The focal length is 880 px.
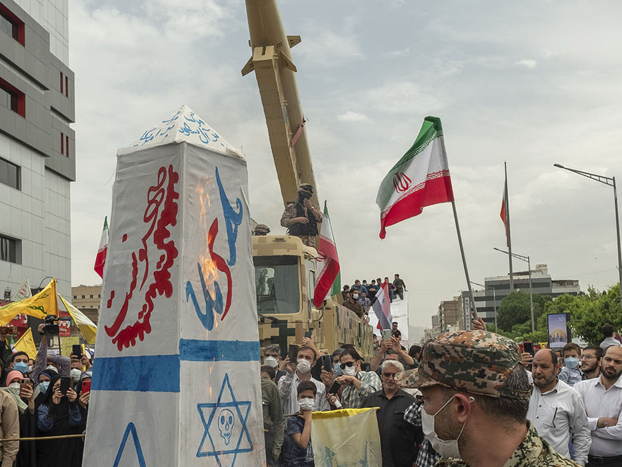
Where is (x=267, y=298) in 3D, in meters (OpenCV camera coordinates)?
(-0.79, 1.19, 15.96)

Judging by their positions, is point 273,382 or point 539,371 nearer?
point 539,371

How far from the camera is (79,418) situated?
31.3 ft

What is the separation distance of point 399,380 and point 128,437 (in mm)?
2070

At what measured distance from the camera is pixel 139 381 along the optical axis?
451 centimetres

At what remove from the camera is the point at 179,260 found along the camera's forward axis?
4.51 metres

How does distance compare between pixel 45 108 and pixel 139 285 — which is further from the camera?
pixel 45 108

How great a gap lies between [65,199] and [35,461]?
4792 centimetres

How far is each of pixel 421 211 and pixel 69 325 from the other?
480 inches

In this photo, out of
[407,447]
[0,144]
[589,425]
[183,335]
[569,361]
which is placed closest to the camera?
[183,335]

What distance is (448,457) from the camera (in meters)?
2.72

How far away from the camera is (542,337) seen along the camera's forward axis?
58.2 meters

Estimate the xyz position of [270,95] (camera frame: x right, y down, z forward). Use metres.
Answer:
(-0.84, -2.87, 18.21)

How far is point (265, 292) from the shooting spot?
1603 cm

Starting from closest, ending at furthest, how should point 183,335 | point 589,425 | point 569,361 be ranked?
point 183,335
point 589,425
point 569,361

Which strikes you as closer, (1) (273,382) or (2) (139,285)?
(2) (139,285)

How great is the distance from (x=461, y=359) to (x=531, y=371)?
22.3 ft

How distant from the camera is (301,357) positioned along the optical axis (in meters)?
11.2

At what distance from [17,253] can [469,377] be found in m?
49.4

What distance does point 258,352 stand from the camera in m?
4.95

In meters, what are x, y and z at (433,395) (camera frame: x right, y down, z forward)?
(0.36, 0.47, 2.53)

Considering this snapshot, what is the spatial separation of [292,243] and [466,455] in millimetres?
13726

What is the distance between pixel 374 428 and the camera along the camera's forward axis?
9.36 meters
